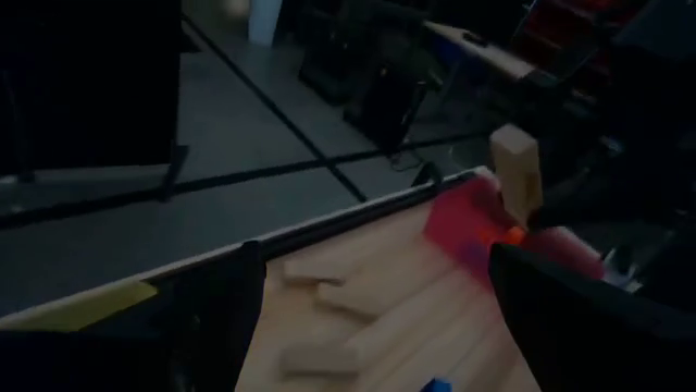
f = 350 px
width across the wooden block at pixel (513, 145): 2.3 centimetres.
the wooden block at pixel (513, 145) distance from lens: 19.1 centimetres.
